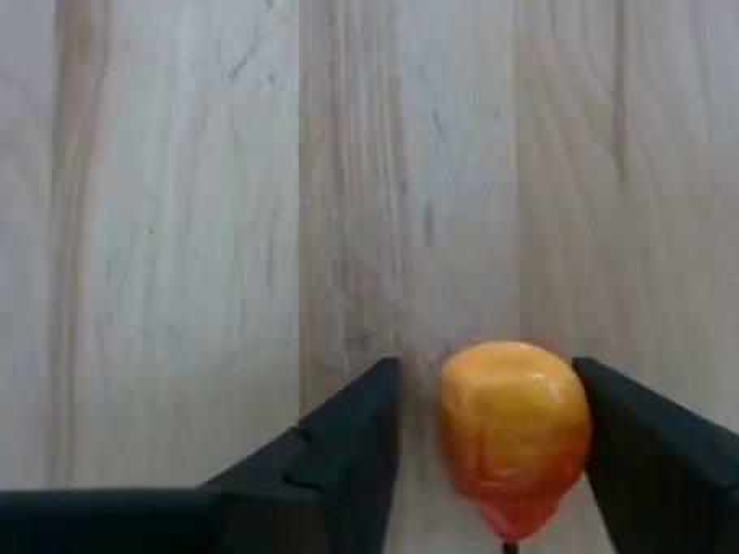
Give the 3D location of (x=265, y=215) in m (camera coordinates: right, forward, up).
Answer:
(-0.021, 0.112, 0.013)

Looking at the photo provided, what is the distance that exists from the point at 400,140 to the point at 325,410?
0.199 feet

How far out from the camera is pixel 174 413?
0.11 metres

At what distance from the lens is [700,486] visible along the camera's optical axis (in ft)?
0.19

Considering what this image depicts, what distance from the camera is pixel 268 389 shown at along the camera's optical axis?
10.9 centimetres

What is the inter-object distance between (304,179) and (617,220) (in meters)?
0.07

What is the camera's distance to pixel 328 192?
0.11 metres

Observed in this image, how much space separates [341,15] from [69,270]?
7.6 centimetres

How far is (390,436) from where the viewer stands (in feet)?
0.31

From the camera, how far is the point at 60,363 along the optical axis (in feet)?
0.36

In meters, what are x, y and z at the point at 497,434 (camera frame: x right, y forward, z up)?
(0.022, 0.087, -0.027)

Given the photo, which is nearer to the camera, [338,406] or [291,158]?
[338,406]

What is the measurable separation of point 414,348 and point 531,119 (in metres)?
0.06

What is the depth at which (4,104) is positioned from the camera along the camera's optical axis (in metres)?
0.11

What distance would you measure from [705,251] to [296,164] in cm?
9.5

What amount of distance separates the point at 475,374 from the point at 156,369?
6.3cm

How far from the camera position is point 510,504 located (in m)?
0.09

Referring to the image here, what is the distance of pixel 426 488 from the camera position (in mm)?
109

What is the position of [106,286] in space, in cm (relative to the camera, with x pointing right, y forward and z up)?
(-5.1, 11.0, -0.2)

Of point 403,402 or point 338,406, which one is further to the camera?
point 403,402
